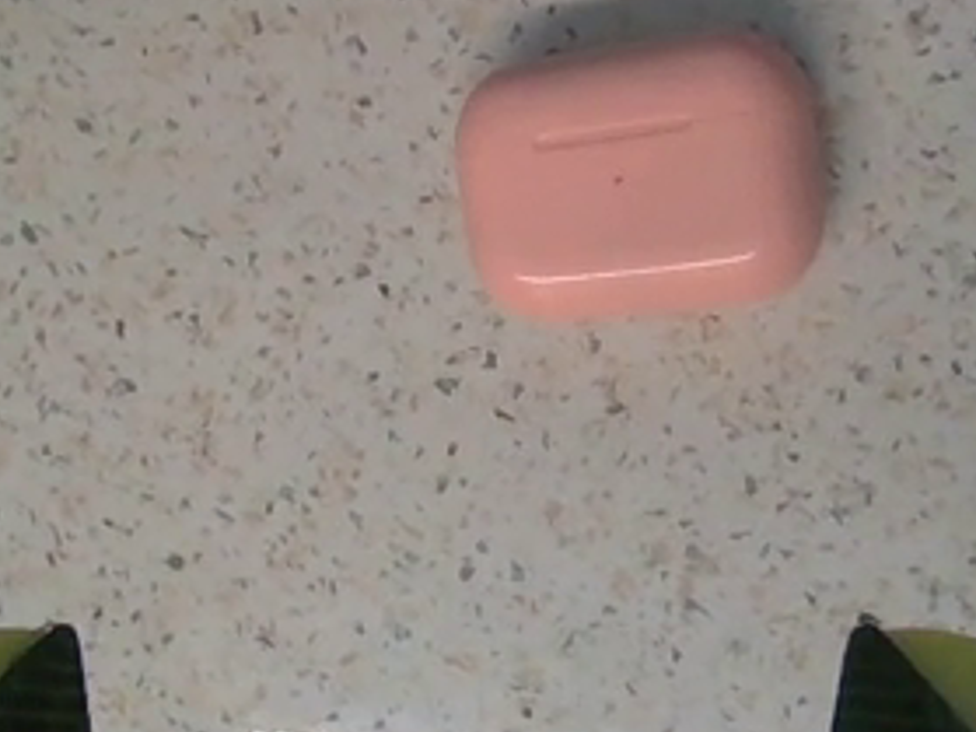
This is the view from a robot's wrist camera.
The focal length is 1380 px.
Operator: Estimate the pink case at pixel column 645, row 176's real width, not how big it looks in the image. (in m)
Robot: roughly 0.060 m
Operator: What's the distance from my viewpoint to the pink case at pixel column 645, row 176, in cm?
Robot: Around 21.7 cm.
